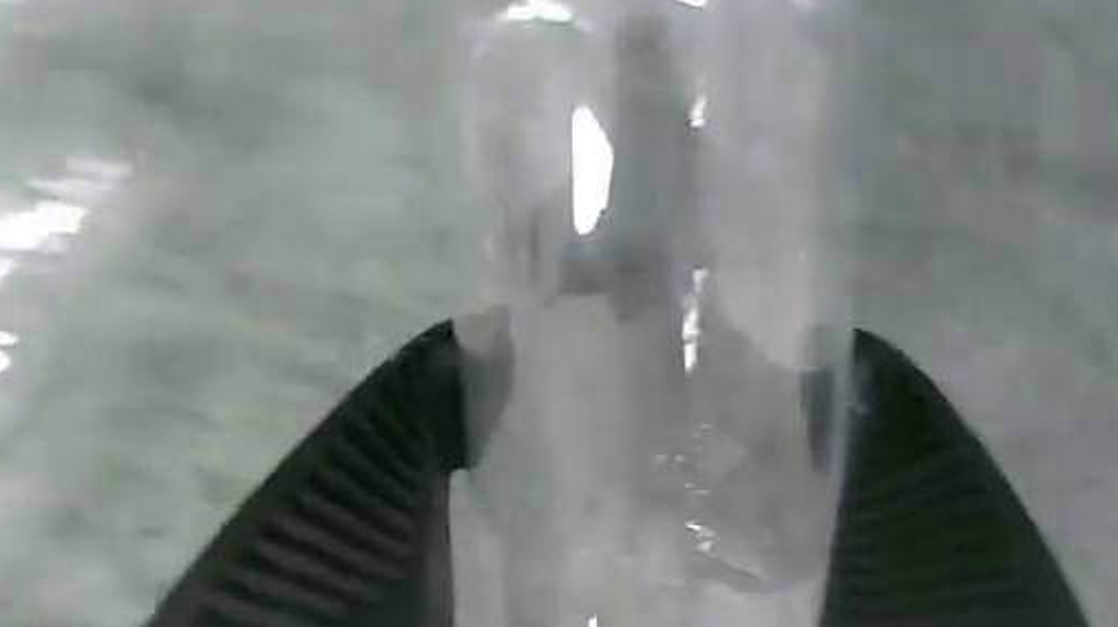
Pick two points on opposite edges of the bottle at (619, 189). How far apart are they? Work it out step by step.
Physical size ≈ 4.4 cm
Edges: (476, 189), (851, 189)
Size in pixels = 851 − 476 = 375 px
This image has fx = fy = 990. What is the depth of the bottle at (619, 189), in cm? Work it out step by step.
Distance = focal length × physical size / size in pixels = 990 × 4.4 / 375 = 11.6 cm
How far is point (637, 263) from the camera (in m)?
0.118
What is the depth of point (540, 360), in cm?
12.2
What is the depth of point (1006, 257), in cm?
12.5
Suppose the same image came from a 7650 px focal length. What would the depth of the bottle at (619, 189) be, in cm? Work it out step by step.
Distance = focal length × physical size / size in pixels = 7650 × 4.4 / 375 = 89.8 cm
